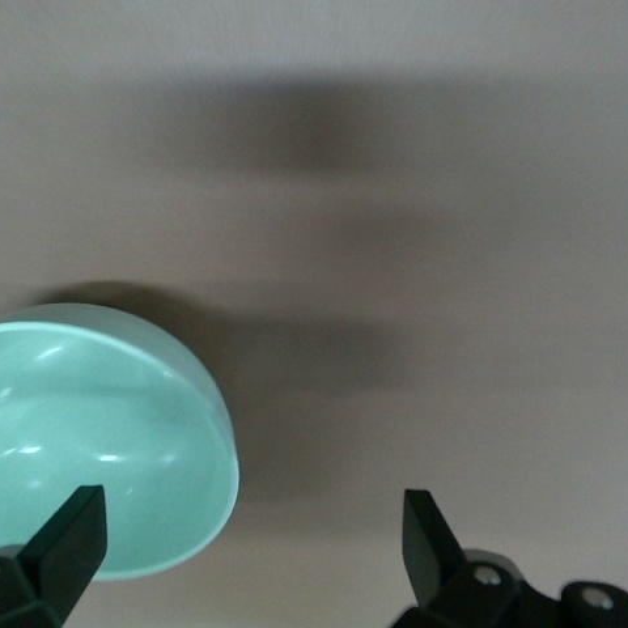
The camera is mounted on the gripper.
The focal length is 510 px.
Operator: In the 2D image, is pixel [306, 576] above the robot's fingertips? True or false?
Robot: false
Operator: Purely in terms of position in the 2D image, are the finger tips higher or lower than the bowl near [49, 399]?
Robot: lower
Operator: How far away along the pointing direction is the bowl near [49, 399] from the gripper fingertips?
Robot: 7.8 centimetres
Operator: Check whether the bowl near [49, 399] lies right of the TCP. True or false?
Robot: false
